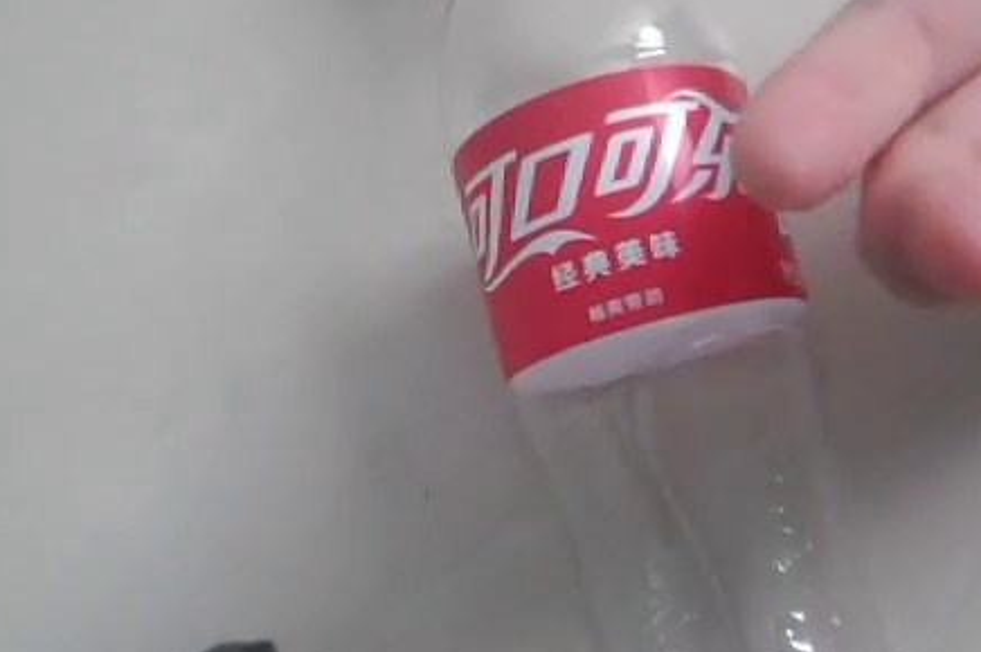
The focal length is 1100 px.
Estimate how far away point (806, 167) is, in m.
0.14
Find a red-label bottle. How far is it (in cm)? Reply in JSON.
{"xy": [680, 511], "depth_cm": 25.0}
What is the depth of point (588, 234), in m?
0.19
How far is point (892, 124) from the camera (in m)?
0.15
